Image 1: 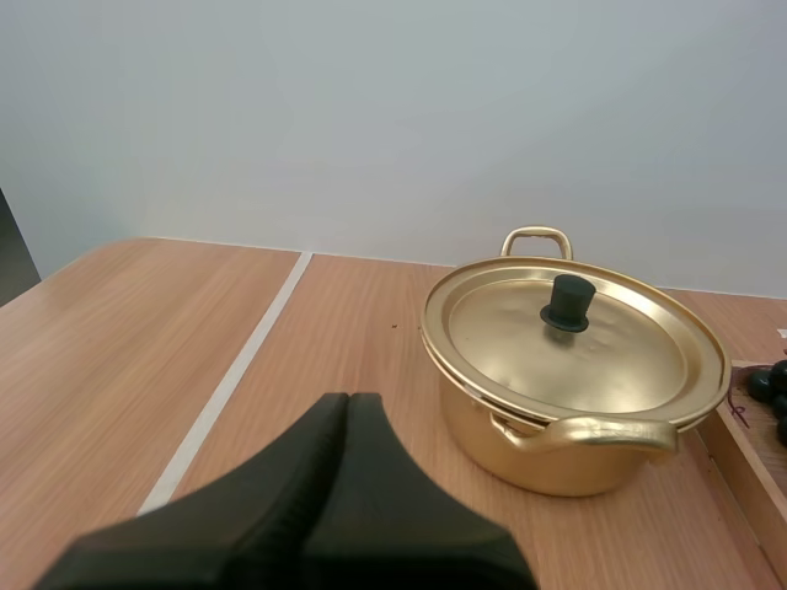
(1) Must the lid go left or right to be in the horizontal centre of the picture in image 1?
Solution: Left
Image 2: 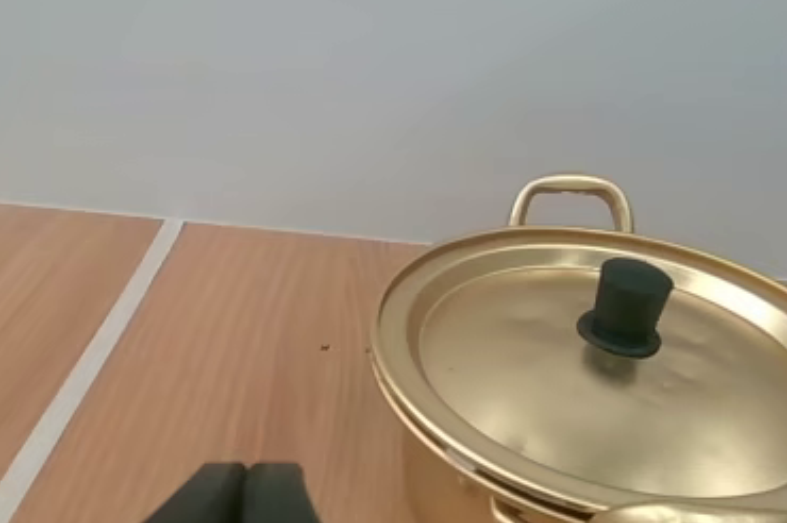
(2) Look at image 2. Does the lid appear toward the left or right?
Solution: Right
